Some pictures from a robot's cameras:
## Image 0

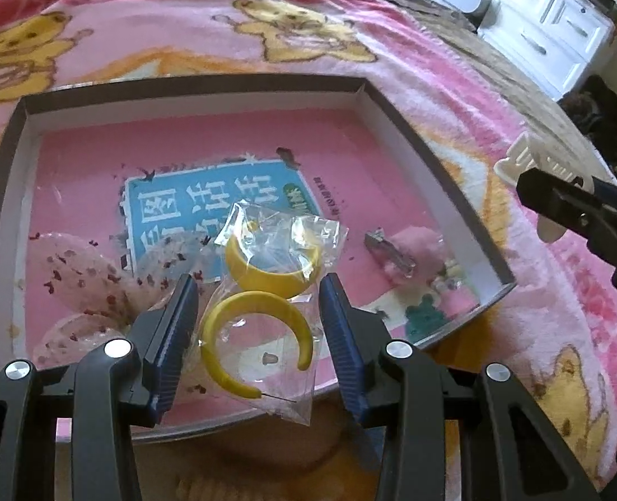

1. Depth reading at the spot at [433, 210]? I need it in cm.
26.2 centimeters
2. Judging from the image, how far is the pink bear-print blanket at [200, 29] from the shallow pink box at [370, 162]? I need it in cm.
26.2 centimeters
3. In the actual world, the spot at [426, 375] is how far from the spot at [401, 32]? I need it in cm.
58.2 centimeters
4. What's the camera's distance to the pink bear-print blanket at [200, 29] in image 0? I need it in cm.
33.4 centimeters
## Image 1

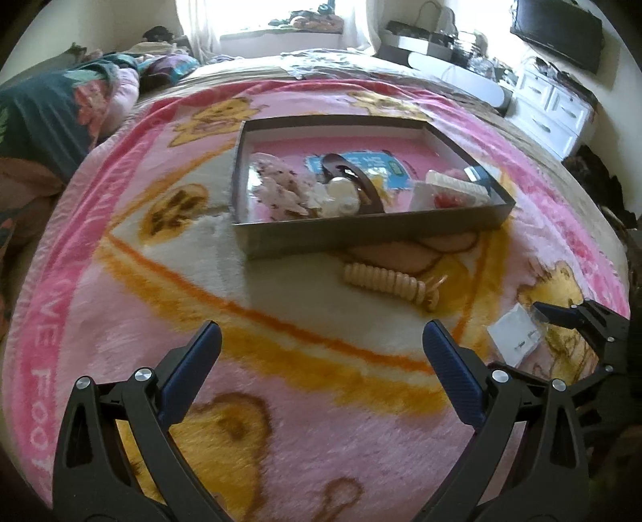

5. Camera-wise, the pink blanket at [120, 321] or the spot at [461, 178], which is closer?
The pink blanket at [120, 321]
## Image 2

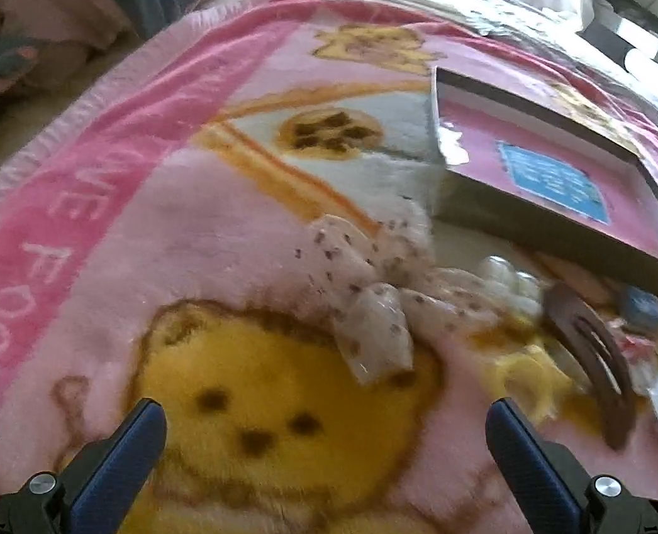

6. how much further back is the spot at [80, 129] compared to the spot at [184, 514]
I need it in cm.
16.8 centimeters
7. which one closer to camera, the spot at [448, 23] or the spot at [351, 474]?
The spot at [351, 474]
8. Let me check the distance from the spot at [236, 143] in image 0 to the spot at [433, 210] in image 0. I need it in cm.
16.3 centimeters
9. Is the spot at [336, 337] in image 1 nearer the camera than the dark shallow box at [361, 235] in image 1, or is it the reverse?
The spot at [336, 337] in image 1
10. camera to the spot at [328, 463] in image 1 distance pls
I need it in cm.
10.1 centimeters
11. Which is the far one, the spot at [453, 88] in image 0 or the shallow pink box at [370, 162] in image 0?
The spot at [453, 88] in image 0
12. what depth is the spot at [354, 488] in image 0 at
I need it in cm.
14.9 centimeters
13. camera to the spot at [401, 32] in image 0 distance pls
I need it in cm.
48.5 centimeters
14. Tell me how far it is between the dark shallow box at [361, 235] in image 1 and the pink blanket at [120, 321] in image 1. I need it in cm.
21.9 centimeters
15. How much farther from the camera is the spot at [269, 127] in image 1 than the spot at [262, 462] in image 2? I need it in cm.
17.3 centimeters
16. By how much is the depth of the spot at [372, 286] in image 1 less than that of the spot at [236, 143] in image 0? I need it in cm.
6.7 centimeters
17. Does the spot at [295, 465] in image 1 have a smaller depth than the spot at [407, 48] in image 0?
Yes
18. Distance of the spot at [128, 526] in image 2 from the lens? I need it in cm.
12.2 centimeters
